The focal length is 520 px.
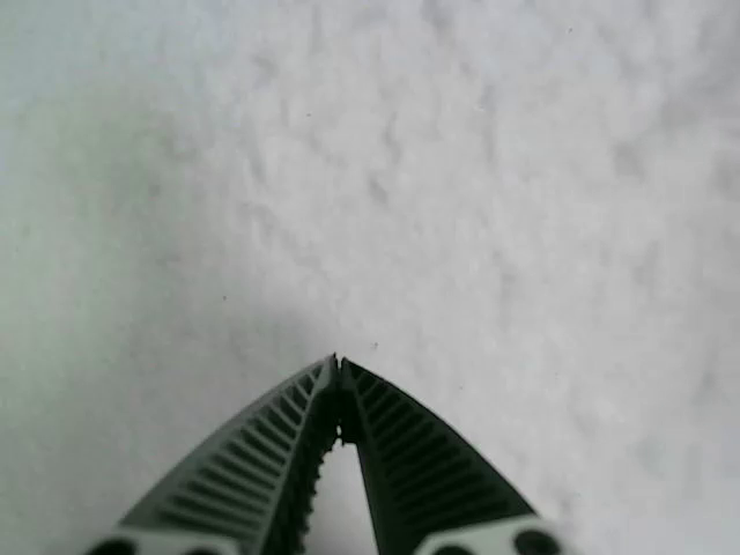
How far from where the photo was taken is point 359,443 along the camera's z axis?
103mm

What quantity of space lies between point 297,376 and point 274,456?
2.8cm

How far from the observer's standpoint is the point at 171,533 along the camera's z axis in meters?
0.073

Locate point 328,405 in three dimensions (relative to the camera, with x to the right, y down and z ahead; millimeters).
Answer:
(-7, 29, 113)

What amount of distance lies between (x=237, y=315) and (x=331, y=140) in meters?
0.055

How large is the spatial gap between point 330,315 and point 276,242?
0.083 ft

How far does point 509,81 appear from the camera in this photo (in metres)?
0.135

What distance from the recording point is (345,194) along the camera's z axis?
143mm

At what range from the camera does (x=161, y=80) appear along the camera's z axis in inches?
6.01

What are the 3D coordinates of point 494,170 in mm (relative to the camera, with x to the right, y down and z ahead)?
(35, -26, 136)

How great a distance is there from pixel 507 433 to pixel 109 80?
15.0 centimetres

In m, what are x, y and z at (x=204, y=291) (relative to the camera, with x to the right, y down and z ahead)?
(-0.044, 0.006, 0.150)

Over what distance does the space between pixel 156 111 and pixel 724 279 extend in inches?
6.17

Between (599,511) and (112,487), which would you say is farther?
(112,487)

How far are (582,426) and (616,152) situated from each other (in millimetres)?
69

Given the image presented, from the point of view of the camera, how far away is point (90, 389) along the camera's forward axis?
0.155 metres

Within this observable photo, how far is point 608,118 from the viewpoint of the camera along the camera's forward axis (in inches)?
5.16

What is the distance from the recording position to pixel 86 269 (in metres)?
0.156

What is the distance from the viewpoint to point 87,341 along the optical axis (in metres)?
0.156

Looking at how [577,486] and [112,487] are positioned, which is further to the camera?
[112,487]
